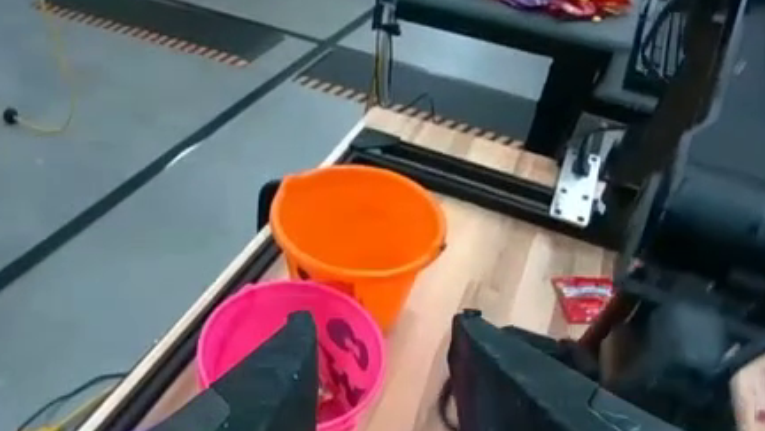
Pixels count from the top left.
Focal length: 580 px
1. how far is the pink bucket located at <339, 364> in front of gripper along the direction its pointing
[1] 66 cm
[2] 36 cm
2
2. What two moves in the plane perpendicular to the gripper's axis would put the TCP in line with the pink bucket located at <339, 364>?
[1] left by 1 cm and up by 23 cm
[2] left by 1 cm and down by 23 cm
2
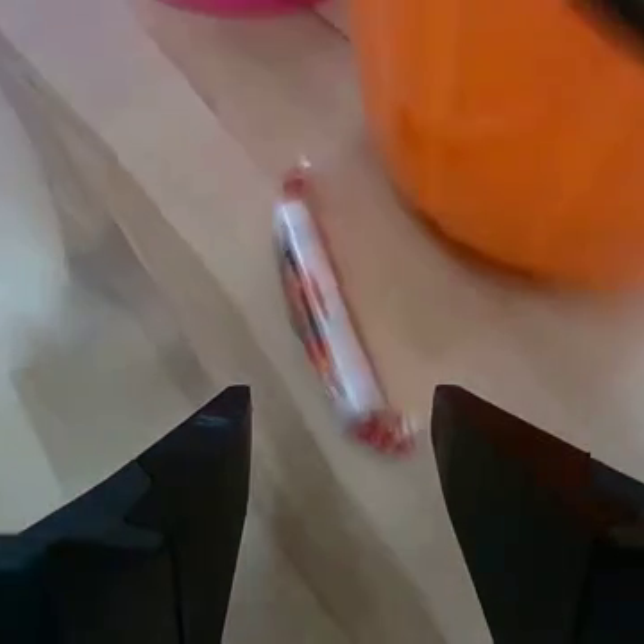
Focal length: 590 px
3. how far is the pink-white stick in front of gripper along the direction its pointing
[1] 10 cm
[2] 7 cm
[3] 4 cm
3
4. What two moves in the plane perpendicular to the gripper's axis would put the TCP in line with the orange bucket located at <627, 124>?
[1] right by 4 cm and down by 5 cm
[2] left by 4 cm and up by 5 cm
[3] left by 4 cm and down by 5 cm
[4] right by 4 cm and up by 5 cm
4
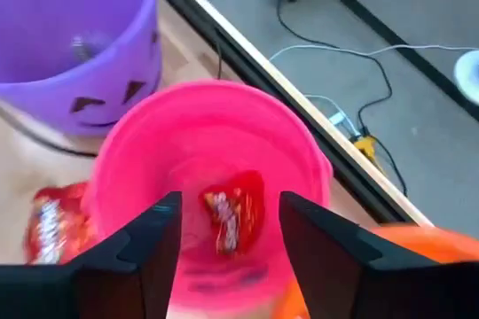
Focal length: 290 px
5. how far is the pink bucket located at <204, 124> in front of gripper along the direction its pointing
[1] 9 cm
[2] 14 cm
2
